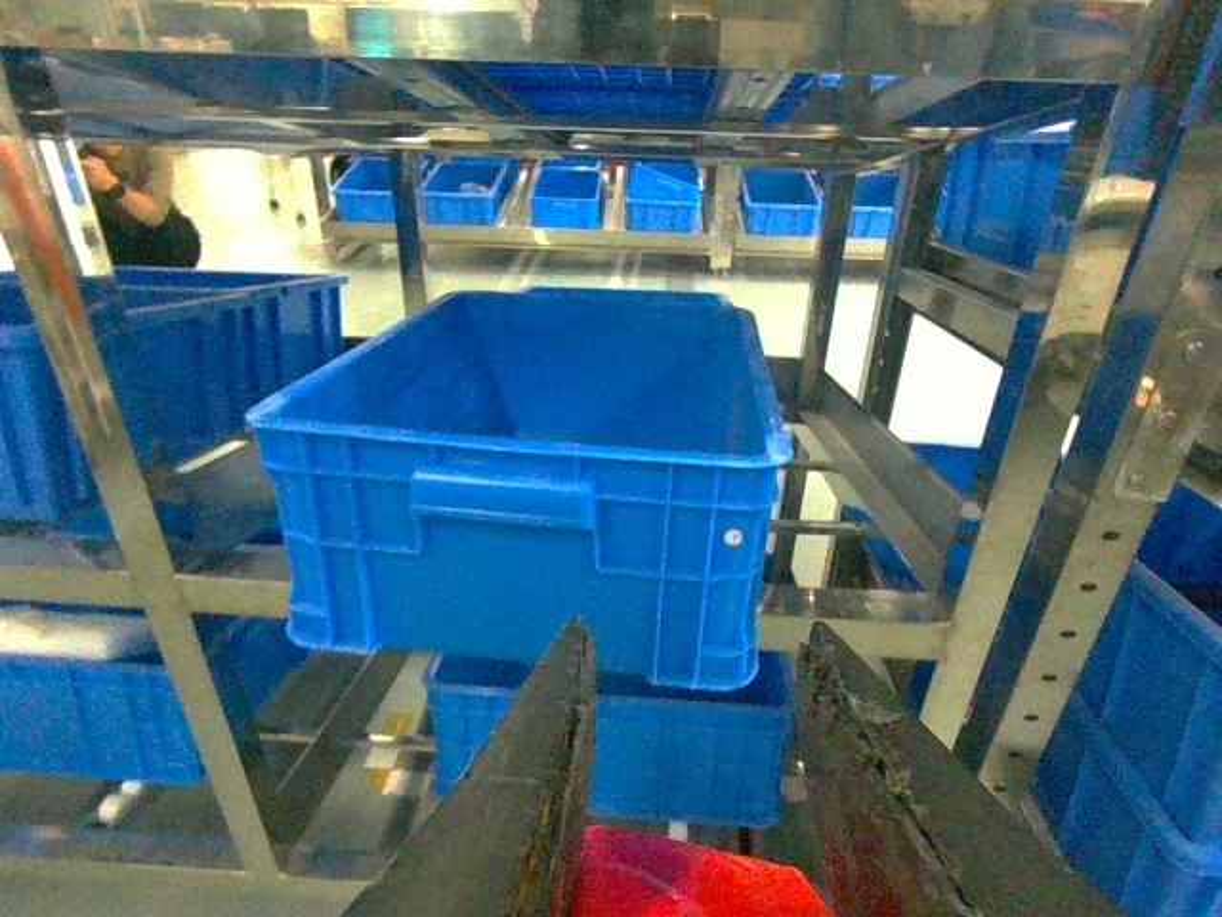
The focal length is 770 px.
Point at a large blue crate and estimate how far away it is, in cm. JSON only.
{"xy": [524, 495], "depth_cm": 43.3}
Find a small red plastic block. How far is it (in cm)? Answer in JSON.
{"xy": [634, 874], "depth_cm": 8.8}
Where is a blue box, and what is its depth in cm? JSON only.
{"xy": [680, 755], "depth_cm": 86.2}
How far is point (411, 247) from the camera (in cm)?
118.2
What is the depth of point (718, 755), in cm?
85.8
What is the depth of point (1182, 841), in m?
0.62
